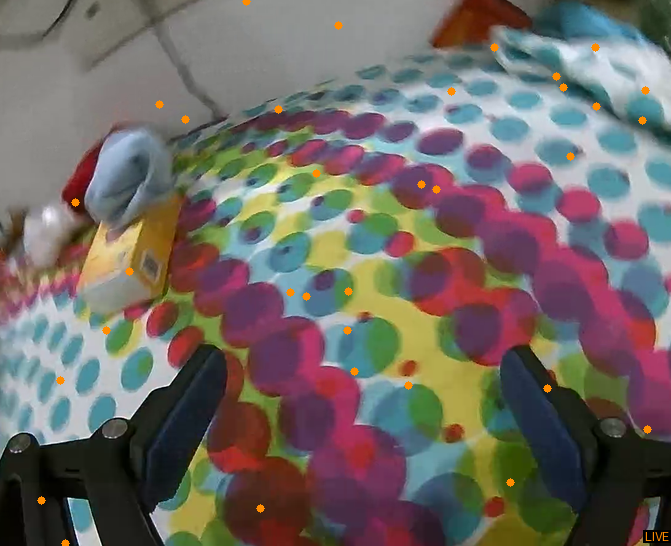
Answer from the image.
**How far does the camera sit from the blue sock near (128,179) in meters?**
0.192 m

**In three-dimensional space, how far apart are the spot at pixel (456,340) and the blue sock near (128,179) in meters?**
0.191 m

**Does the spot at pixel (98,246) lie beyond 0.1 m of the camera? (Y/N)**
Y

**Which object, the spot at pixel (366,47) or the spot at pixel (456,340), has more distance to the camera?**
The spot at pixel (366,47)

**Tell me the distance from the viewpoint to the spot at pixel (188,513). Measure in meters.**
0.124 m

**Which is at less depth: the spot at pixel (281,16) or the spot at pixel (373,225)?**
The spot at pixel (373,225)

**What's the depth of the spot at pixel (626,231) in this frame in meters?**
0.128 m

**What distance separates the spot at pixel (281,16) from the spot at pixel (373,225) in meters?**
0.202 m

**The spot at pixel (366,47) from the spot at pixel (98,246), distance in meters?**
0.255 m

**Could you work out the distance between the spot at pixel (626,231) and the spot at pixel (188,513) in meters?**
0.217 m

